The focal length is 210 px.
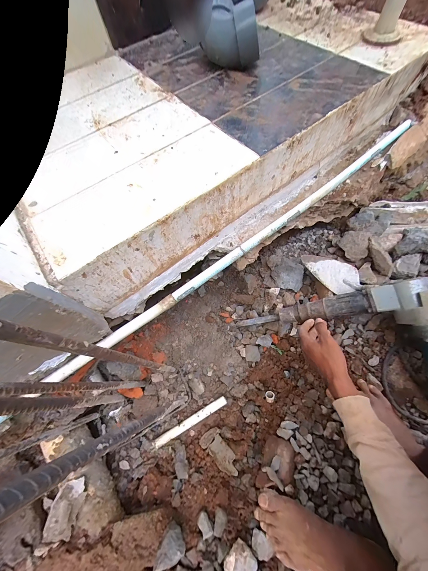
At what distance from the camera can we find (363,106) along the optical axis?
50.6cm

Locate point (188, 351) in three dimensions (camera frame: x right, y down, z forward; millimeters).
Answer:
(-75, 200, 647)

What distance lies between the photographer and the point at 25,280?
0.267 metres

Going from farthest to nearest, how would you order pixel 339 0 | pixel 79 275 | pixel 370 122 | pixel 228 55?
pixel 339 0 → pixel 370 122 → pixel 228 55 → pixel 79 275

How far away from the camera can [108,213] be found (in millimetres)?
365

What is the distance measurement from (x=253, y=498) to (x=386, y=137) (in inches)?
38.04

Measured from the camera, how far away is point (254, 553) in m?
0.392

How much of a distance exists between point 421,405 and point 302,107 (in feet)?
2.215

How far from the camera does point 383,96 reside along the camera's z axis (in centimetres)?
54.0

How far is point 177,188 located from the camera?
0.373m

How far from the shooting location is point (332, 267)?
0.596 metres

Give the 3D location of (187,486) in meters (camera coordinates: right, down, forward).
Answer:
(-0.060, 0.455, 0.487)

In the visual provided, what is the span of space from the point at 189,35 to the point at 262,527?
1.248m

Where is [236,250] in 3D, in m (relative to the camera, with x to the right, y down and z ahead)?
(0.051, -0.079, 0.483)

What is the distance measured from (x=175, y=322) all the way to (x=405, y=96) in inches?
37.22

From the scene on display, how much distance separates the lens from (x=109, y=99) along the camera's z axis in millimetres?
519

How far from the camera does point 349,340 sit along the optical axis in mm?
541

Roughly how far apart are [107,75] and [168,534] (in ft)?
3.527

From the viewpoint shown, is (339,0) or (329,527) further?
(339,0)

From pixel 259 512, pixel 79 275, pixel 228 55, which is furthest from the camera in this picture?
pixel 228 55

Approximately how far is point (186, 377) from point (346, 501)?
1.411ft

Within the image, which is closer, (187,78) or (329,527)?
(329,527)

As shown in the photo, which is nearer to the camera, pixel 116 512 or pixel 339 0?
pixel 116 512
